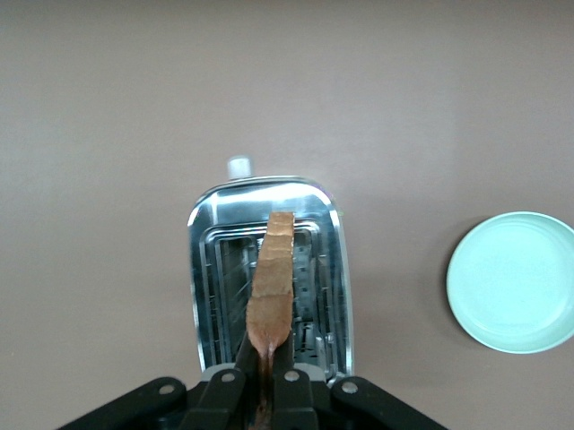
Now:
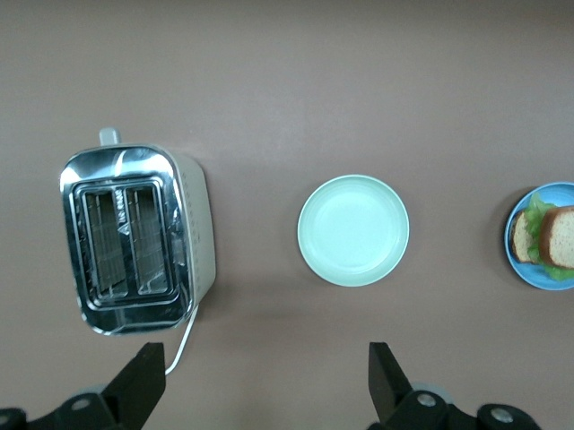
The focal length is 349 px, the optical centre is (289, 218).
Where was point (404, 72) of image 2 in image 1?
out of view
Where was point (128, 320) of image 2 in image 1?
hidden
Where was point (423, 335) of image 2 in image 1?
out of view
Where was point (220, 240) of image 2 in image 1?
hidden
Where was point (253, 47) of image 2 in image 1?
[392, 54]
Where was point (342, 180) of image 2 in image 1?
[505, 218]
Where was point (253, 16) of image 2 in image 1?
[393, 18]
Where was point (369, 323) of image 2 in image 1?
[535, 402]
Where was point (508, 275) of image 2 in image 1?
out of view
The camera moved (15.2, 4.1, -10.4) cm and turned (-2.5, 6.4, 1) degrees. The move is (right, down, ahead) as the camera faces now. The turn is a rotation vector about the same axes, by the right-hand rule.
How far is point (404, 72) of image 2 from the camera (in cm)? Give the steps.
Match in image 1: out of view, so can't triangulate
Depth ≈ 61.5 cm
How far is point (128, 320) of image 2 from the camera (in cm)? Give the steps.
Match in image 1: hidden, so can't triangulate
Depth ≈ 44.7 cm
